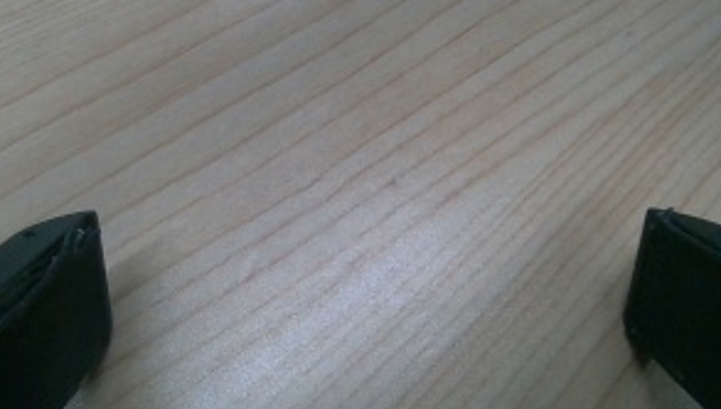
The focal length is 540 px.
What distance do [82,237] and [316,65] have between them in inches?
2.64

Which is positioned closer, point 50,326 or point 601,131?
point 50,326

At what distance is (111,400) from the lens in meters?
0.09

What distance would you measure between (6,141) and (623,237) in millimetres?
128

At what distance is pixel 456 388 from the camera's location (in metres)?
0.09

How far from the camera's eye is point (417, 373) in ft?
0.31

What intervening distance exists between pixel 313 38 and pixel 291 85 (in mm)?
15

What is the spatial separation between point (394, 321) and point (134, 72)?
0.08 meters

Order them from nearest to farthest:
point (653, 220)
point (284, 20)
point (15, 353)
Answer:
1. point (15, 353)
2. point (653, 220)
3. point (284, 20)

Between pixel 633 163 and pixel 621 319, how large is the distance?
3.4 cm

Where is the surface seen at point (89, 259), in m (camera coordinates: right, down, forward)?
(-0.040, 0.008, 0.076)

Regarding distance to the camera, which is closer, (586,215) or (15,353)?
(15,353)

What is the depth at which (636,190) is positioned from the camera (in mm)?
113

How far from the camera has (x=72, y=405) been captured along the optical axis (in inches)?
3.42

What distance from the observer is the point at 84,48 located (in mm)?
119

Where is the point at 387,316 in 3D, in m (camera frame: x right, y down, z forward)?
(0.005, 0.020, 0.098)

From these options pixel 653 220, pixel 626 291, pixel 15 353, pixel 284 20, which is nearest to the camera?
pixel 15 353

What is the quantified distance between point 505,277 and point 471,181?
0.068 ft

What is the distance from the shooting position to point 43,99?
0.11m

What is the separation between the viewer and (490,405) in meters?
0.09

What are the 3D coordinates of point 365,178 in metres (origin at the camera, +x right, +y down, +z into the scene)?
(0.001, -0.005, 0.110)

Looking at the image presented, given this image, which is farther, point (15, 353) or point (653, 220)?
point (653, 220)

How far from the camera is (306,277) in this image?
10.0 centimetres
